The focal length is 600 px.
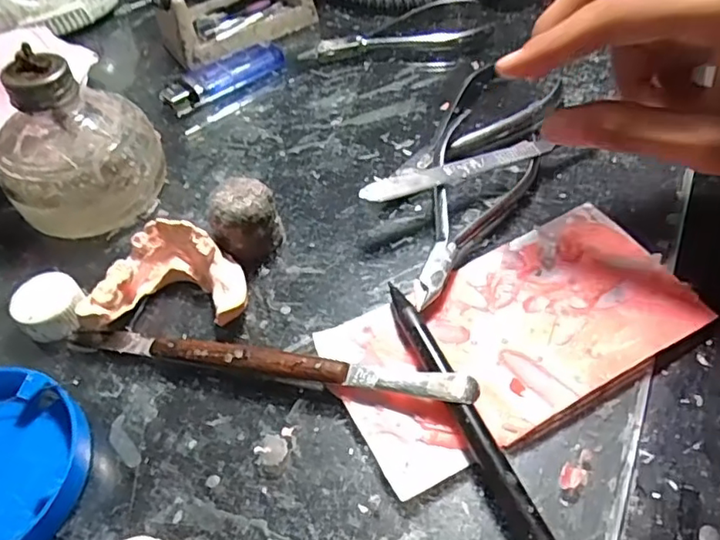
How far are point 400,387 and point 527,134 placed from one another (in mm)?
168

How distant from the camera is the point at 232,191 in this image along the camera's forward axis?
10.52 inches

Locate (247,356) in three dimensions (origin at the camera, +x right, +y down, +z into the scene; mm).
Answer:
(-44, 34, 235)

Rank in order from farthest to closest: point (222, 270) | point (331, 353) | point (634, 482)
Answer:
point (222, 270)
point (331, 353)
point (634, 482)

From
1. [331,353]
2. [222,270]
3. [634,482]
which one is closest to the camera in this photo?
[634,482]

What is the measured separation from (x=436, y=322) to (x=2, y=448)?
17.5 cm

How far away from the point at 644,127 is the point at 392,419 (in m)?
0.139

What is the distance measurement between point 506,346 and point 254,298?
11.1 centimetres

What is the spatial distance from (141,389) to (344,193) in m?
0.135

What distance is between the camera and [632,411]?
21.9cm

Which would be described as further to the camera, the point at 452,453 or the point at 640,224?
the point at 640,224

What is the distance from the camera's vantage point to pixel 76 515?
8.31 inches

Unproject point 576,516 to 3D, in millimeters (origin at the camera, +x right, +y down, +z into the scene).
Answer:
(71, 81, 196)

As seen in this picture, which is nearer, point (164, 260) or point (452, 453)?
point (452, 453)

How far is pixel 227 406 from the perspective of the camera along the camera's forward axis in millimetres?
235

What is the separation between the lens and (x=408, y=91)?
14.05 inches

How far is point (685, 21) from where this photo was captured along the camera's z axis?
7.62 inches

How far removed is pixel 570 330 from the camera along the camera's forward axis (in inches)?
9.23

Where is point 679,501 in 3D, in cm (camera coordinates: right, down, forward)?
(10.6, 7.7, 19.7)

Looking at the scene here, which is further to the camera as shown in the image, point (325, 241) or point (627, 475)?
point (325, 241)

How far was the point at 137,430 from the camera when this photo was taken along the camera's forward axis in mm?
230

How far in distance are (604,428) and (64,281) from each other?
0.757ft

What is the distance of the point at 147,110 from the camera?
0.373 m
